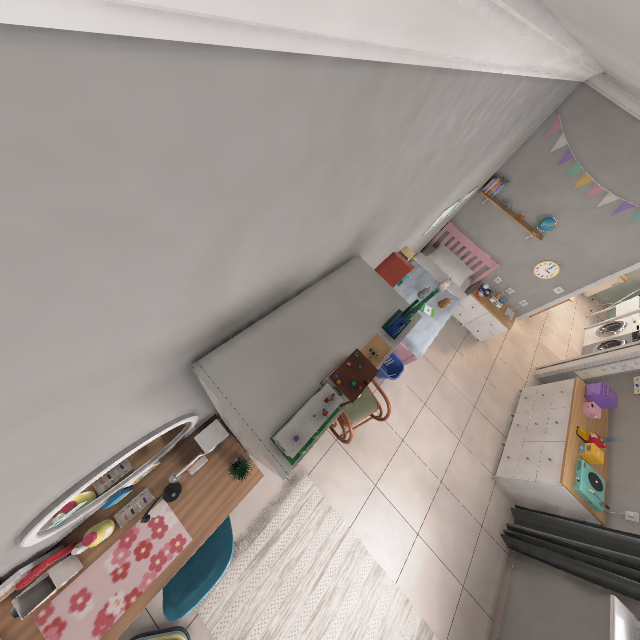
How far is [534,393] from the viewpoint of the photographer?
335.9 centimetres

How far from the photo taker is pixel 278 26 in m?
0.198

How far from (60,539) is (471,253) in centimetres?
482.9

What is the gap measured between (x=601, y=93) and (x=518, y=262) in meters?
1.710

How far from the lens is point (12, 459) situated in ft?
1.371

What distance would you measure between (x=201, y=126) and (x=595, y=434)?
4.079 meters

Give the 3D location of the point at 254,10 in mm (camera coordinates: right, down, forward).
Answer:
(-50, -237, 178)

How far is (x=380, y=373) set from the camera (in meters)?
2.869

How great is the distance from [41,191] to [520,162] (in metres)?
4.033

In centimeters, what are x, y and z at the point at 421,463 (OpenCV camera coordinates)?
(117.0, 165.4, 267.6)

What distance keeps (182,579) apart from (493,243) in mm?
4656

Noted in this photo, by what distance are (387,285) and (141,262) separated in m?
0.904

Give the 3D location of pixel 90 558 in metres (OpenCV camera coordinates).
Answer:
(-1.163, 1.209, 1.177)

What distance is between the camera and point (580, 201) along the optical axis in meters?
2.587

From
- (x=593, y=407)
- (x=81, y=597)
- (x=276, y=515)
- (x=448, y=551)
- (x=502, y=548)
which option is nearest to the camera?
(x=81, y=597)

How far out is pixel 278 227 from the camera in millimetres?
461

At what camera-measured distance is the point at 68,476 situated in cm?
64.9

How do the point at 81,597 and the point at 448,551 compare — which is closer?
the point at 81,597

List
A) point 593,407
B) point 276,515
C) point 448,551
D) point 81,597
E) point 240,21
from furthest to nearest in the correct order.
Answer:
1. point 593,407
2. point 448,551
3. point 276,515
4. point 81,597
5. point 240,21

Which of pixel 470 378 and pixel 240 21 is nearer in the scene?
pixel 240 21

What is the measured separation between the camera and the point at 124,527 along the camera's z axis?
1.259 meters

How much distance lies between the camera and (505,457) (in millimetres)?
2897
